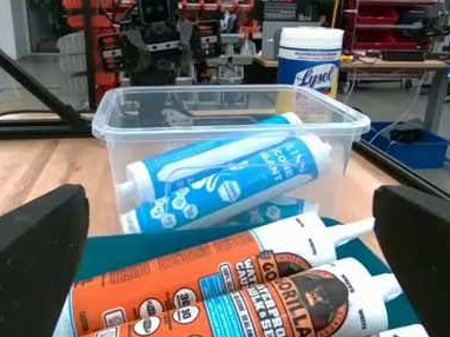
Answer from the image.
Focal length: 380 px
Query: Is 7 in more than the distance from the fingertips to the blue tube at (x=290, y=163)?
A. Yes
B. No
Result: B.
